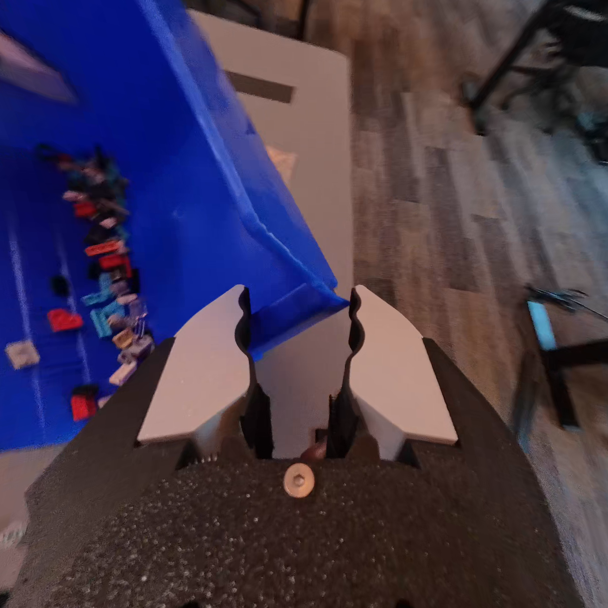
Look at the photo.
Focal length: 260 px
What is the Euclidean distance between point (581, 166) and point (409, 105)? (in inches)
52.7 in.
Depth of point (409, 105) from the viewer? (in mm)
1731 mm.
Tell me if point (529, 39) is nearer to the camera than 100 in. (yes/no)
Yes.
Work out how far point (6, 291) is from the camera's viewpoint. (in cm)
17.9 cm.
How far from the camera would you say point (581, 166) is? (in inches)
72.4 in.
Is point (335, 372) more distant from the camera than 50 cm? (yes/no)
No.
